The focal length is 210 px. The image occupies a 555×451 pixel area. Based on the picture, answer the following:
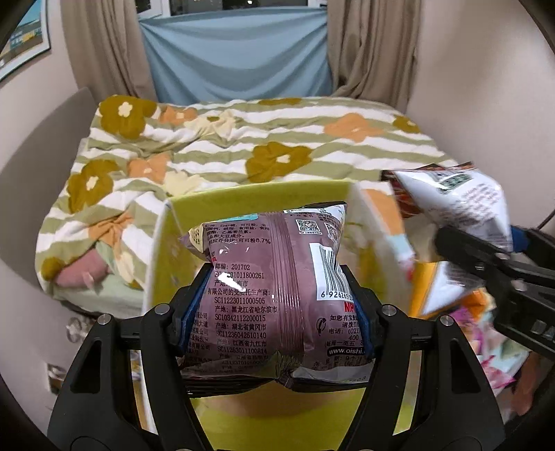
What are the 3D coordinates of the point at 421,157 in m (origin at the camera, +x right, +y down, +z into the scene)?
(0.642, -0.246, 0.765)

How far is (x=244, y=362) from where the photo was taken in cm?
6.8

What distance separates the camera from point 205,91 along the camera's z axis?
1.198 metres

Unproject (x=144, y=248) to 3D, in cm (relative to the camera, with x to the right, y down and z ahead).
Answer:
(-35.0, 9.3, 48.8)

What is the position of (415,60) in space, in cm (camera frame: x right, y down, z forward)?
(88.1, -96.8, 87.2)

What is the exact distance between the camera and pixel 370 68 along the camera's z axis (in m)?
0.966

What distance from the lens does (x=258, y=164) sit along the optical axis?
723 millimetres

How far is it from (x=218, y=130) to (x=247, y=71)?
2.100 ft

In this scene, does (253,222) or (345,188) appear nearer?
(253,222)

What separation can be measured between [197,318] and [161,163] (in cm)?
83.4

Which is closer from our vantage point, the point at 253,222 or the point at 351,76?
the point at 253,222

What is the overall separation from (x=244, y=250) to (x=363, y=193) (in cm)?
20.1

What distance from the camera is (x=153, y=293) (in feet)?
0.570

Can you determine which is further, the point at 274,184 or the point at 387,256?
the point at 274,184

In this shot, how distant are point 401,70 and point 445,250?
1.491m

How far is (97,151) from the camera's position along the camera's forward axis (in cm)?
70.4

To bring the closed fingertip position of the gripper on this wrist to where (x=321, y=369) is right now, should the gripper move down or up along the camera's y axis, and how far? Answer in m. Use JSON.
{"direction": "down", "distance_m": 0.028}

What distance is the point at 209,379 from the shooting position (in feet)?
0.209

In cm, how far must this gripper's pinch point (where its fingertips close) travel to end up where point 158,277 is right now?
13.8

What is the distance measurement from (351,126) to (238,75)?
0.812 m

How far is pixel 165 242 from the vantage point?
0.219 m

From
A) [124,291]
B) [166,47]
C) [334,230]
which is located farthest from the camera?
[166,47]

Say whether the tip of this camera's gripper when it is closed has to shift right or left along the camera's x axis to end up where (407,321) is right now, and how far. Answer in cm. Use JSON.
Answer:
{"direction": "right", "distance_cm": 5.0}

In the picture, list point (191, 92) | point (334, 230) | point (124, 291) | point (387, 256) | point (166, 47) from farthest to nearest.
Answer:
point (191, 92)
point (166, 47)
point (124, 291)
point (387, 256)
point (334, 230)

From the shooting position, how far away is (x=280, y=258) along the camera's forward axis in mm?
93

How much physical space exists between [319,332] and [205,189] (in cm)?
62.9

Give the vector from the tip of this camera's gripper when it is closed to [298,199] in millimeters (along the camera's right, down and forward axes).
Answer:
(29, -52, 143)
